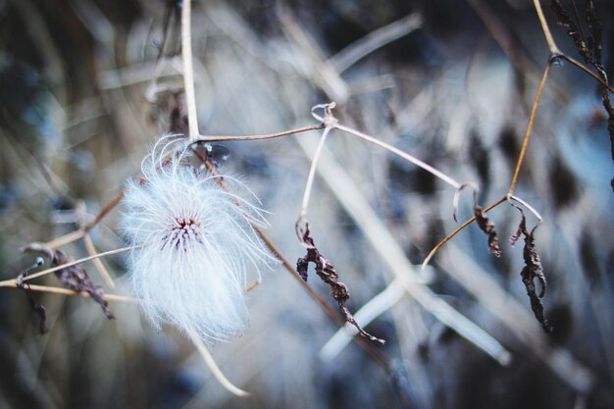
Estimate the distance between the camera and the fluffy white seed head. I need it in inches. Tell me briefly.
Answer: The depth is 5.1 inches.
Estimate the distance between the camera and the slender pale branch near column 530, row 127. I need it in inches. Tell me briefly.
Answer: The depth is 4.7 inches.
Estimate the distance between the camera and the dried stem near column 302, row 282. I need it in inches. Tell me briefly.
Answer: The depth is 5.7 inches.
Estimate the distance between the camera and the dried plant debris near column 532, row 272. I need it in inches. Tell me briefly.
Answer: The depth is 4.5 inches.
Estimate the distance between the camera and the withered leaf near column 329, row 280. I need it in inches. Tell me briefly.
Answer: The depth is 4.4 inches.
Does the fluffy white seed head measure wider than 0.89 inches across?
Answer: yes
